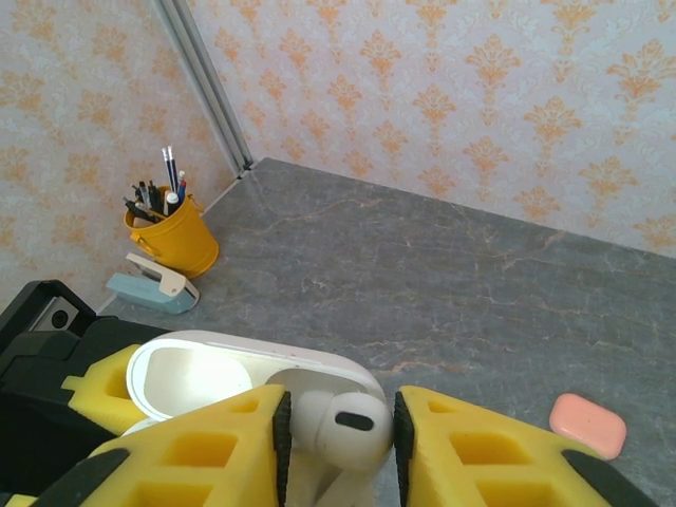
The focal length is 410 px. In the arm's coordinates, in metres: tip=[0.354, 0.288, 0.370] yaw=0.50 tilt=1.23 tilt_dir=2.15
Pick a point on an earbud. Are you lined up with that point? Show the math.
Earbud: at (345, 428)
Where the gripper would land if it went straight down: (343, 405)
Error right in the picture ≈ 0.001 m
Error up in the picture ≈ -0.006 m
Picture right, in the arm's axes = (cos(yaw), sin(yaw)) = (cos(0.50), sin(0.50)) = (0.878, 0.479)
Picture up, in the arm's axes = (-sin(yaw), cos(yaw)) = (-0.479, 0.878)
Move = error right * picture right + error up * picture up = 0.001 * (0.878, 0.479) + (-0.006) * (-0.479, 0.878) = (0.004, -0.005) m
Target = tip + move = (0.354, 0.288) + (0.004, -0.005) = (0.358, 0.283) m
Length of the move = sqrt(0.004^2 + (-0.005)^2) = 0.006 m
Lined up (within 0.02 m)? 0.006 < 0.02, so yes
